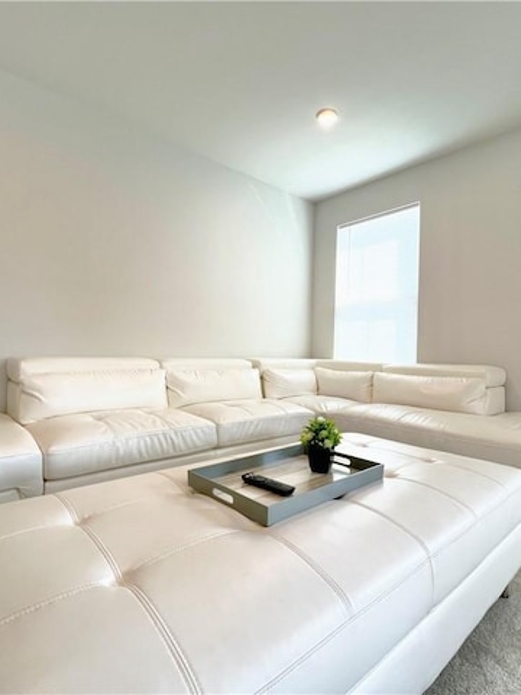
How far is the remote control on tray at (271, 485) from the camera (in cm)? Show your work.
Opposite edges: (241, 476), (293, 493)
Actual size ≈ 16.6 cm
Apparent size = √((293 - 241)² + (493 - 476)²) = 55 px
Focal length ≈ 370 px
Distance from the camera = focal length · actual size / apparent size = 370 · 16.6 / 55 = 111.7 cm
